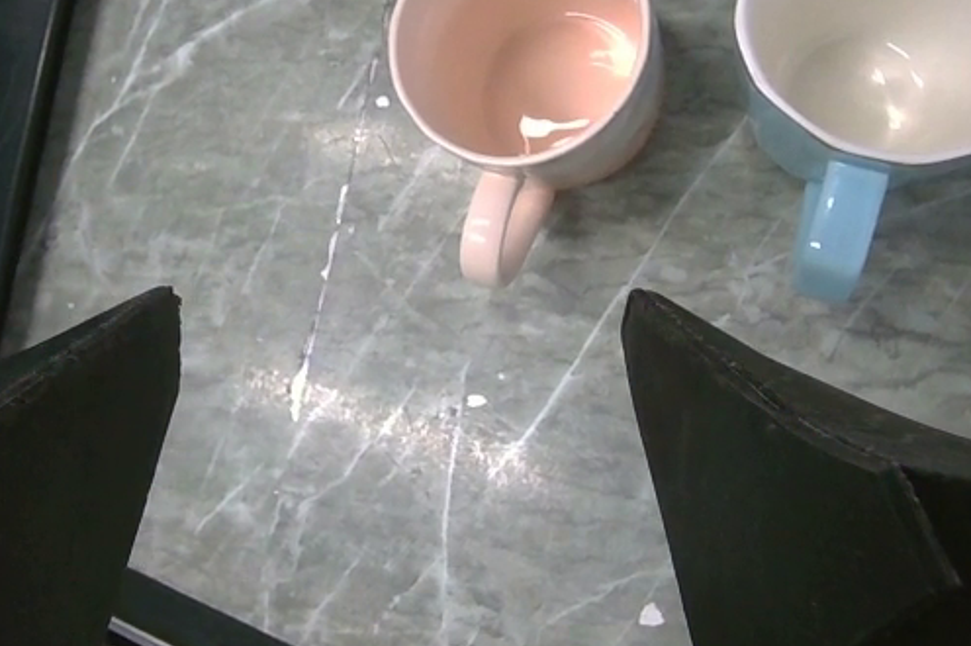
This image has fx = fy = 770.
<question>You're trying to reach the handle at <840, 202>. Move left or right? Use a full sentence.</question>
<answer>To line up with the handle at <840, 202>, the gripper must shift right.</answer>
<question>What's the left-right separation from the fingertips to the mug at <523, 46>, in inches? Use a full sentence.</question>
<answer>The side offset from the fingertips to the mug at <523, 46> works out to 1.8 in right.</answer>
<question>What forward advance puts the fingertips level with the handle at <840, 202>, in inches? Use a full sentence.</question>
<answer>For the fingertips to be even with the handle at <840, 202>, the arm must advance 1.9 in.</answer>
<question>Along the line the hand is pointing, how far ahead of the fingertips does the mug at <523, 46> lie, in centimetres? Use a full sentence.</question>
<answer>Measured along the approach axis, the fingertips are short of the mug at <523, 46> by 18.8 cm.</answer>
